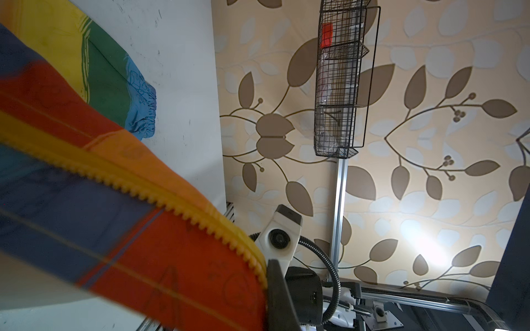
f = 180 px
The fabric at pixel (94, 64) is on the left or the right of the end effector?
left

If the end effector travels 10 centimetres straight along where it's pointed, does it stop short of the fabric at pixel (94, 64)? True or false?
true

